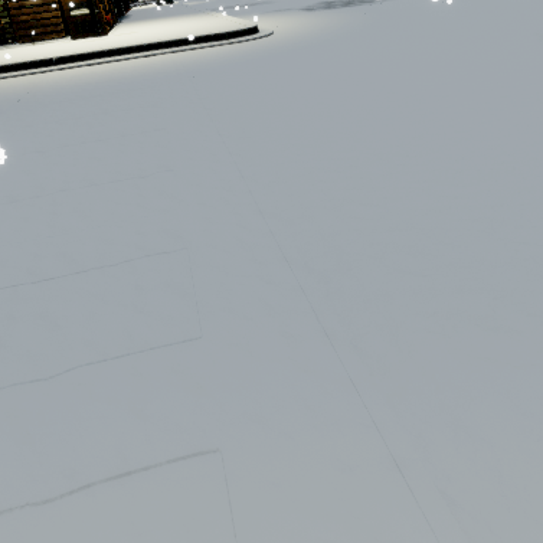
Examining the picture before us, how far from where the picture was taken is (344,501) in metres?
1.40

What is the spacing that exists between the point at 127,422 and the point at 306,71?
6538 mm

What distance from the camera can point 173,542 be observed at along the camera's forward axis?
1363mm

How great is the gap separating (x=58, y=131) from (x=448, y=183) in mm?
4663

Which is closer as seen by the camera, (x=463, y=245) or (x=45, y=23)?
(x=463, y=245)

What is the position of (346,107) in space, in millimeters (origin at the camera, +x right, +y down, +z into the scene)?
(826, -1831, 4942)

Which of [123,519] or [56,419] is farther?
[56,419]

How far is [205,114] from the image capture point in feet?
17.8

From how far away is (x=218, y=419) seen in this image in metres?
1.70

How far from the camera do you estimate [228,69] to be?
796 centimetres

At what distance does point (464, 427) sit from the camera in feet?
5.15

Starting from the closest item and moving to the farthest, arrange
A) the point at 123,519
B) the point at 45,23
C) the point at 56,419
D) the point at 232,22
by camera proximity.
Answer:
the point at 123,519 → the point at 56,419 → the point at 232,22 → the point at 45,23

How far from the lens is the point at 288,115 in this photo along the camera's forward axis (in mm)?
4896

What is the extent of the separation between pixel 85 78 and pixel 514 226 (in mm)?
9047

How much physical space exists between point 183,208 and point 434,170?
5.97 ft

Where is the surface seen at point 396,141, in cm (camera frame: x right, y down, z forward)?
(108, -113, 387)

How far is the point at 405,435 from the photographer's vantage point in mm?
1569

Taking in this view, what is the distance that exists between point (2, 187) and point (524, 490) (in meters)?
4.30

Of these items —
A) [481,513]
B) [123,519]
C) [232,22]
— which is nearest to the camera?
[481,513]

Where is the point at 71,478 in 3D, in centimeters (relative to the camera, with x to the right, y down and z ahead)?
(-65, 67, 158)

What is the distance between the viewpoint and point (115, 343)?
82.3 inches

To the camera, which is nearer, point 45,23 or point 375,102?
point 375,102

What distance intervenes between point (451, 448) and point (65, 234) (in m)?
2.66
